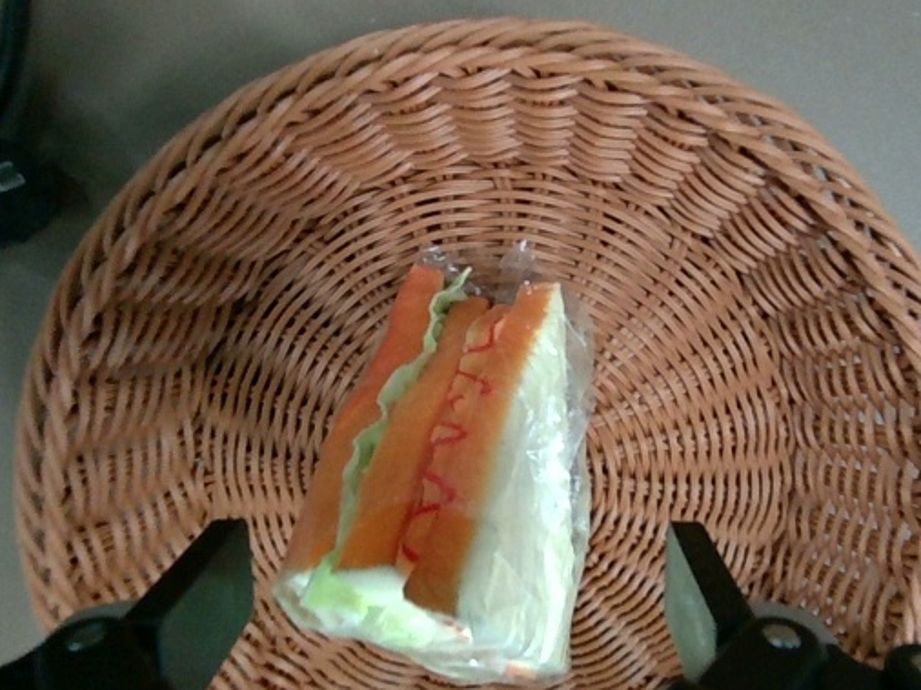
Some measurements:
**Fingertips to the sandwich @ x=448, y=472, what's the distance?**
20 millimeters

